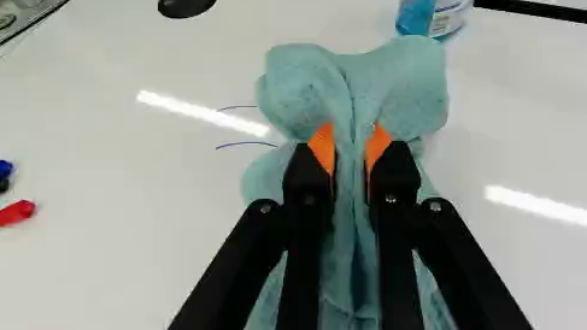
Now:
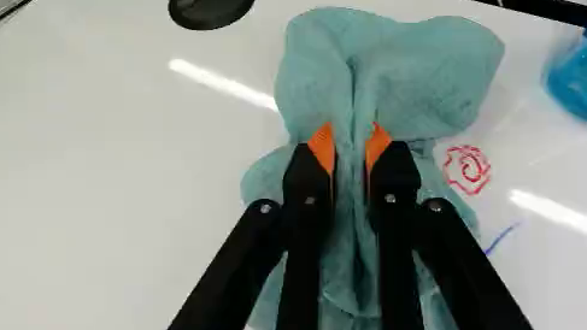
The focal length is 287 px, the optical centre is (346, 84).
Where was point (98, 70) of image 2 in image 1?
[113, 45]
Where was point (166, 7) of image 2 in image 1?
[156, 7]
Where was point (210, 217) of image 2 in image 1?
[192, 110]
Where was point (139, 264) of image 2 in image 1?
[151, 135]
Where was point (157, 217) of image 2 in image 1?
[160, 113]
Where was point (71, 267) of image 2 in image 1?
[108, 142]
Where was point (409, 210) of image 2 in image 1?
on the gripper
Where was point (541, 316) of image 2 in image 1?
hidden
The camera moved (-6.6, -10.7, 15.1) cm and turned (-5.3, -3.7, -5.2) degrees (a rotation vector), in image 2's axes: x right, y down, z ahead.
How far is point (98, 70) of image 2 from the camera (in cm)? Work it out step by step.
In image 1: (113, 45)
Lens distortion: small
Corrected for the turn = (113, 45) rotated by (5.3, 3.7, 5.2) degrees = (144, 0)
Shift in y = 0 - 70 = -70 px
Pixels from centre = 0 - 84 = -84 px
Depth = (focal length * move down - pixels from centre * move ahead) / shift = (287 * (-10.7) - (-84) * 15.1) / (-70) = (-3070.9 - (-1268.4)) / (-70) = -1802.5 / (-70) = 25.8 cm
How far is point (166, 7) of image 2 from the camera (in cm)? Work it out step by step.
In image 1: (156, 7)
Lens distortion: small
Corrected for the turn = (156, 7) rotated by (5.3, 3.7, 5.2) degrees = (185, -35)
Shift in y = -35 - 7 = -42 px
Pixels from centre = -35 - 84 = -119 px
Depth = (focal length * move down - pixels from centre * move ahead) / shift = (287 * (-10.7) - (-119) * 15.1) / (-42) = (-3070.9 - (-1796.9)) / (-42) = -1274 / (-42) = 30.3 cm
